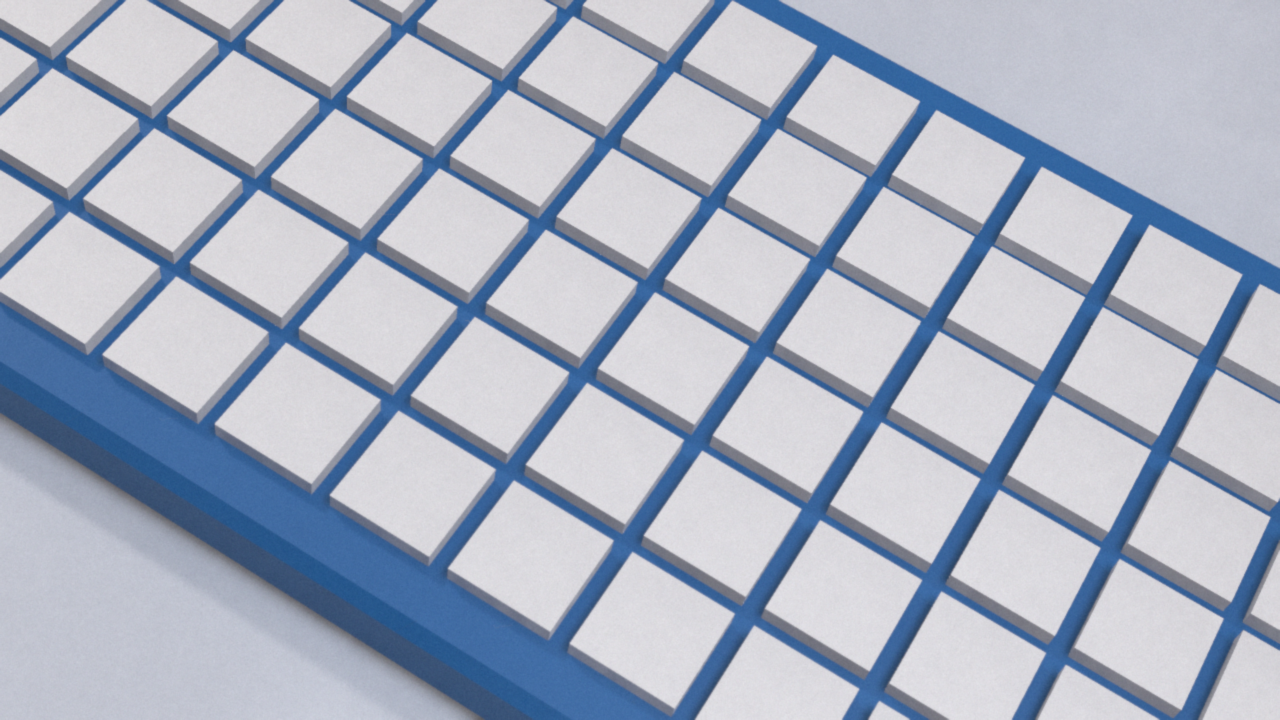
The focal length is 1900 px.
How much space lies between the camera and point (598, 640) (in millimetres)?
248

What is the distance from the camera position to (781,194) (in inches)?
11.43

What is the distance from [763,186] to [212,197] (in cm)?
8.3

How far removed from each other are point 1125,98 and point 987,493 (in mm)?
97

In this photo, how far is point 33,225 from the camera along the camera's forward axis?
0.27 metres

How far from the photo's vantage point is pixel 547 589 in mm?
250

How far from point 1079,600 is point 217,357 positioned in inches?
4.89

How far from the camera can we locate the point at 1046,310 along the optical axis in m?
0.28

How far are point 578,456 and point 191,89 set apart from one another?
0.09 metres

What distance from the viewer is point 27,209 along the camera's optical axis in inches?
10.67

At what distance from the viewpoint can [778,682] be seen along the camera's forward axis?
0.25 m

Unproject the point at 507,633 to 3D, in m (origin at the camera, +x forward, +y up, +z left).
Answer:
(0.250, -0.036, 0.017)

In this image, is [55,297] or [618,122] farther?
[618,122]

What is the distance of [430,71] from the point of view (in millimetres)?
294

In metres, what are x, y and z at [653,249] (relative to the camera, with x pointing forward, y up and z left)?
(0.282, 0.016, -0.002)

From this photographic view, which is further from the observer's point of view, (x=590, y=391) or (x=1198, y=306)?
(x=1198, y=306)

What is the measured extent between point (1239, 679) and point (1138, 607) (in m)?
0.02

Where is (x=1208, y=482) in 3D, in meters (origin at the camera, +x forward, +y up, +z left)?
(0.276, -0.018, -0.083)

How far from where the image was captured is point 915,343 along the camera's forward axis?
28.3 cm

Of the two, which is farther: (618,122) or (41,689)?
(618,122)

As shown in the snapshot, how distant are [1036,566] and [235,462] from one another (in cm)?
11.1
